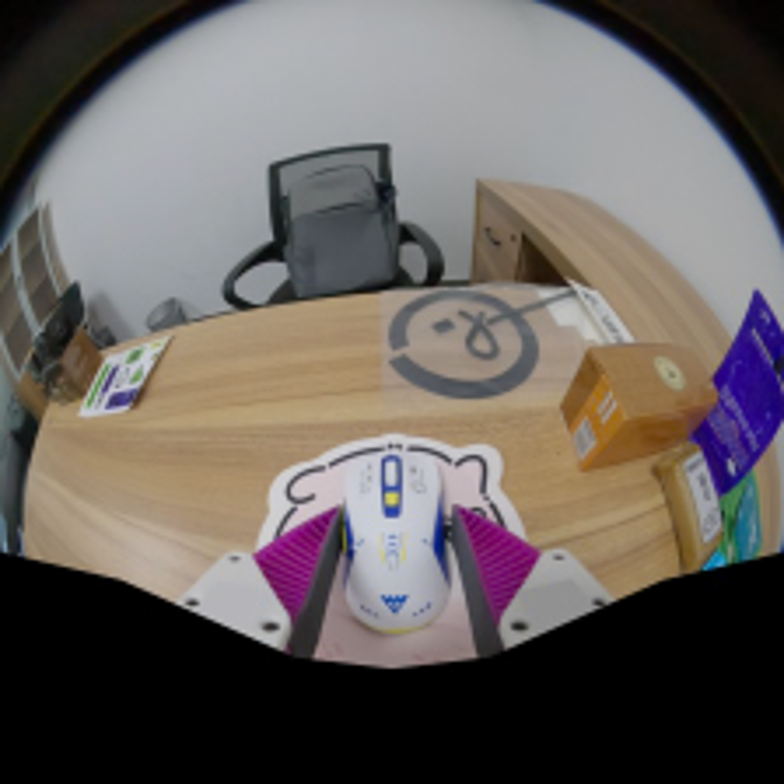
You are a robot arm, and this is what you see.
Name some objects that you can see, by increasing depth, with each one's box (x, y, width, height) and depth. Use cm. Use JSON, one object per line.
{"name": "pink mouse pad", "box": [256, 434, 269, 234], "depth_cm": 21.3}
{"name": "gray backpack", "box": [284, 164, 115, 134], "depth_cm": 77.5}
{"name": "black office chair", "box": [224, 144, 220, 164], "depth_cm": 77.8}
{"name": "gray trash can", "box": [147, 298, 42, 34], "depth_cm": 141.8}

